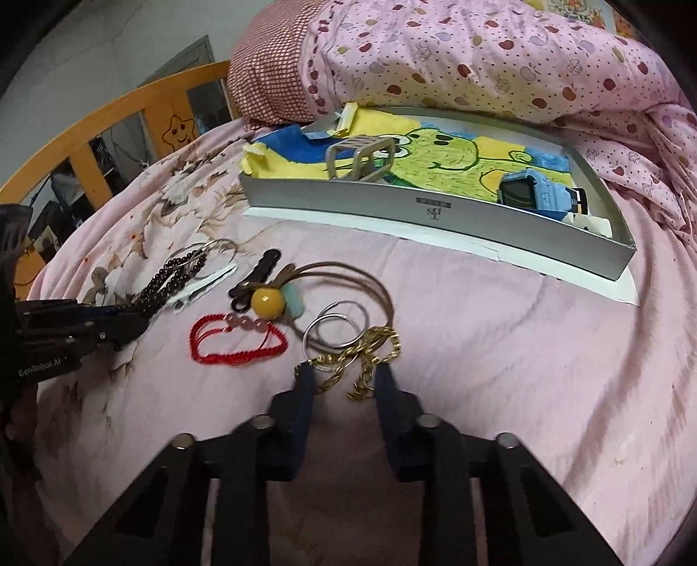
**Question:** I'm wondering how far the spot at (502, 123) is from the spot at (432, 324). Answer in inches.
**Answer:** about 13.1 in

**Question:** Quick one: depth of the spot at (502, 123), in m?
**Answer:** about 0.256 m

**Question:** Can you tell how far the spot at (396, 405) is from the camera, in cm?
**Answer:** about 8.6 cm

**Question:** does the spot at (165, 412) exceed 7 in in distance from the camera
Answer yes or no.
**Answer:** no

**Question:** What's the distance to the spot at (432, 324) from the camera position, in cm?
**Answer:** about 12.9 cm

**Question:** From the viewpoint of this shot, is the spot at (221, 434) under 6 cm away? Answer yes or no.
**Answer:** no

